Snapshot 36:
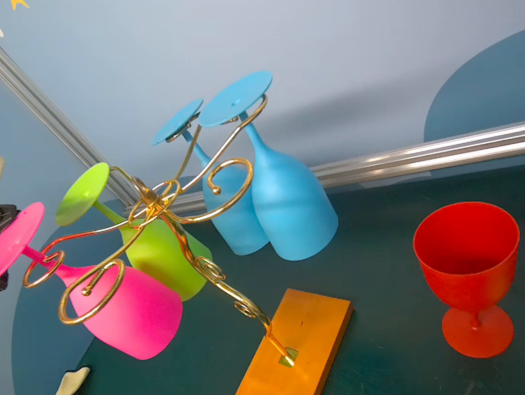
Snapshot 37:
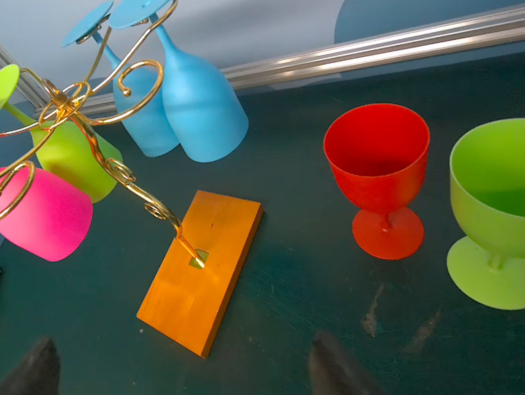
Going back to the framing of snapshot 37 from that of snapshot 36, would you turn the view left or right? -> Right
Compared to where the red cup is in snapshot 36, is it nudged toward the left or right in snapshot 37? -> Left
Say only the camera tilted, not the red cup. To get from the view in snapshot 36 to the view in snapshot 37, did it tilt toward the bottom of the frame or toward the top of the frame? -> Toward the bottom of the frame
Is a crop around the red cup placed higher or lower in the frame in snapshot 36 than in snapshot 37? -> Lower
